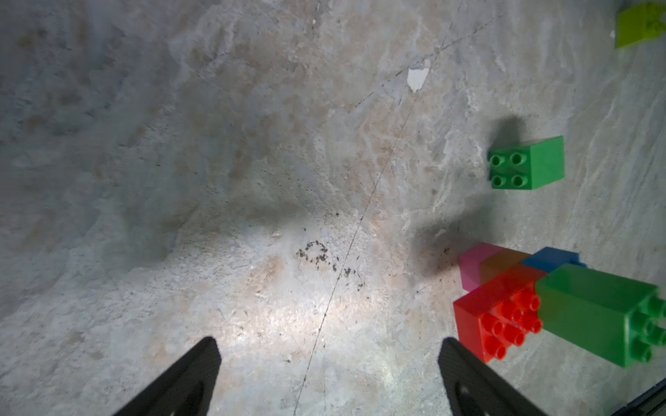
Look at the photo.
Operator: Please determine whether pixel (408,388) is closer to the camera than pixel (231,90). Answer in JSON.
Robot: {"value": false}
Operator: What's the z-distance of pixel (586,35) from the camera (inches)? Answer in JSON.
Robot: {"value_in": 8.9}
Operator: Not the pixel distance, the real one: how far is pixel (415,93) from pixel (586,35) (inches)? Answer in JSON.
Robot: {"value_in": 8.2}
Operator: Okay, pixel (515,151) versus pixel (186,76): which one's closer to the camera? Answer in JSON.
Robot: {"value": "pixel (186,76)"}
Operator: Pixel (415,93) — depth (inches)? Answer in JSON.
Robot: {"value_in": 6.8}
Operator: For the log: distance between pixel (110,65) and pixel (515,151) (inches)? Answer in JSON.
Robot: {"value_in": 10.4}
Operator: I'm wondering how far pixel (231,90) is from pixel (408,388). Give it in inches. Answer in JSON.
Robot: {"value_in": 10.0}
